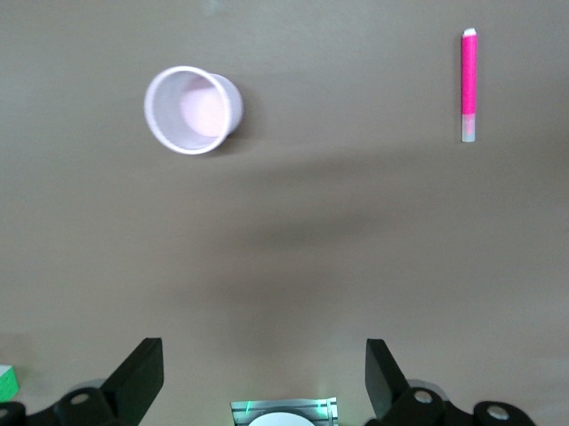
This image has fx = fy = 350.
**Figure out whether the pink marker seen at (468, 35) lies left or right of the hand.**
It's right for the pink marker seen at (468, 35).

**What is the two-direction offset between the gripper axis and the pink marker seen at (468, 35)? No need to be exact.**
You'd move 0.22 metres to the right and 0.25 metres up.

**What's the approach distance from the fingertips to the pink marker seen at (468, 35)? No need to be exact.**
About 0.25 metres along the axis.

